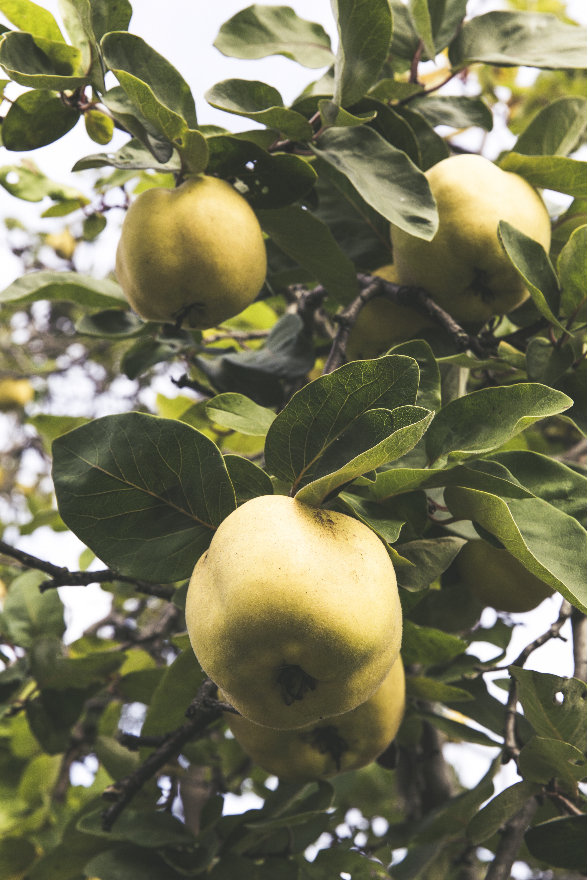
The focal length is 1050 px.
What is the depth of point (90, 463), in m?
0.44
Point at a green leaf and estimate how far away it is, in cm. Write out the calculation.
Pixel: (143, 495)
Endpoints: (54, 441), (211, 534)
Size in the image = √((211 − 54)² + (534 − 441)²) = 182 px
Real size ≈ 7.8 cm
Depth = focal length × real size ÷ size in the image = 1050 × 7.8 ÷ 182 = 45.0 cm
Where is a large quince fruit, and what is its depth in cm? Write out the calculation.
Pixel: (293, 612)
Endpoints: (268, 495), (316, 721)
Size in the image = √((316 − 268)² + (721 − 495)²) = 231 px
Real size ≈ 8.7 cm
Depth = focal length × real size ÷ size in the image = 1050 × 8.7 ÷ 231 = 39.5 cm
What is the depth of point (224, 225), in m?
0.54
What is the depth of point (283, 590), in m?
0.38
